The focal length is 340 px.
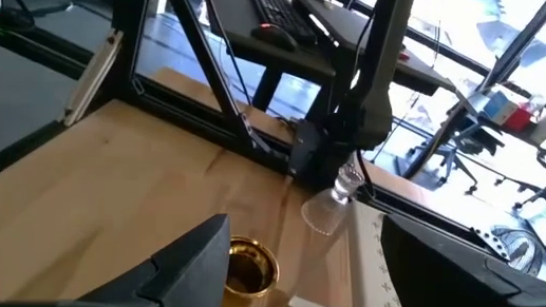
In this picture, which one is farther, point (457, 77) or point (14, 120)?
point (457, 77)

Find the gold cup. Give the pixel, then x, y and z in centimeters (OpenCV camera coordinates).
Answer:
(248, 268), at (-1.1, 5.4, 15.7)

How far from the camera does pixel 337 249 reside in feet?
1.556

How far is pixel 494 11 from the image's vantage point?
10.211 ft

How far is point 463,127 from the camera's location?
9.192 ft

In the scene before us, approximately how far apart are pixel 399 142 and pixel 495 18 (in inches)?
56.44

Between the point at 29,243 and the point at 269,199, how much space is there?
0.954 ft

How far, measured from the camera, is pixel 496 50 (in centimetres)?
324.8

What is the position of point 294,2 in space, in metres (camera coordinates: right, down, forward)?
(0.081, -0.571, 1.311)

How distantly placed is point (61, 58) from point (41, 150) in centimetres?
21.5

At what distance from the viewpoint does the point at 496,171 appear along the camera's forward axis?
11.206 ft

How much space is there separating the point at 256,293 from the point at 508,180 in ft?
13.450

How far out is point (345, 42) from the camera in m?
0.945

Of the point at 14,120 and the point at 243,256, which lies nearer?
the point at 243,256

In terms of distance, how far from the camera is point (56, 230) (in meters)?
0.334

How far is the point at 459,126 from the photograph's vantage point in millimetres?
2703

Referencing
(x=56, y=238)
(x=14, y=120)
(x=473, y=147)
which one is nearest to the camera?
(x=56, y=238)

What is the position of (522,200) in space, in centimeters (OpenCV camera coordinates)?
(255.5, 48.7, 338.8)
